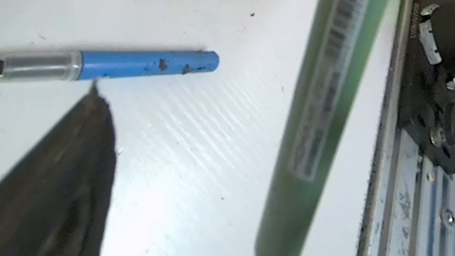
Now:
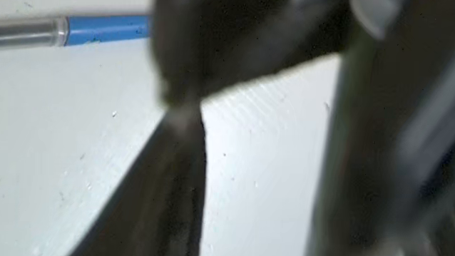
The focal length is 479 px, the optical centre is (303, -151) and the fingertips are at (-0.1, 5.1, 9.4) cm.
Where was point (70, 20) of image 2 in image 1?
[83, 54]
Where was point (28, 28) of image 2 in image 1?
[44, 60]
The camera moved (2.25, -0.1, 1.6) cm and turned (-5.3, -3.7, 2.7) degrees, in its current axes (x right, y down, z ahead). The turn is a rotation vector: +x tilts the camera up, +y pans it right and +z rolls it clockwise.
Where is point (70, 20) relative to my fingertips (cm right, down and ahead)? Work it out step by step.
In image 1: (83, 54)
Lens distortion: small
Corrected for the turn = (83, 54) rotated by (5.3, 3.7, -2.7) degrees = (134, 8)
Parallax in x = 134 - 70 = 64 px
Pixels from centre = 134 - 303 = -169 px
Depth = (focal length * move right - pixels from centre * move ahead) / parallax = (479 * 2.25 - (-169) * 1.6) / 64 = (1077.75 - (-270.4)) / 64 = 1348.15 / 64 = 21.1 cm
Right of the camera ~ -10.3 cm
Down from the camera ~ 7.1 cm
Offset = (right, down, depth) - fingertips = (-10.3, 7.1, 21.1) - (-0.1, 5.1, 9.4) = (-10.2, 2.0, 11.7) cm
Between the fingers? no
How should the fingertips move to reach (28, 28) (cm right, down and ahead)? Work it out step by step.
In image 1: (44, 60)
Lens distortion: small
Corrected for the turn = (44, 60) rotated by (5.3, 3.7, -2.7) degrees = (99, 14)
Parallax in x = 99 - 28 = 71 px
Pixels from centre = 99 - 303 = -204 px
Depth = (focal length * move right - pixels from centre * move ahead) / parallax = (479 * 2.25 - (-204) * 1.6) / 71 = (1077.75 - (-326.4)) / 71 = 1404.15 / 71 = 19.8 cm
Right of the camera ~ -11.4 cm
Down from the camera ~ 7.0 cm
Offset = (right, down, depth) - fingertips = (-11.4, 7.0, 19.8) - (-0.1, 5.1, 9.4) = (-11.3, 1.9, 10.4) cm
Between the fingers? no
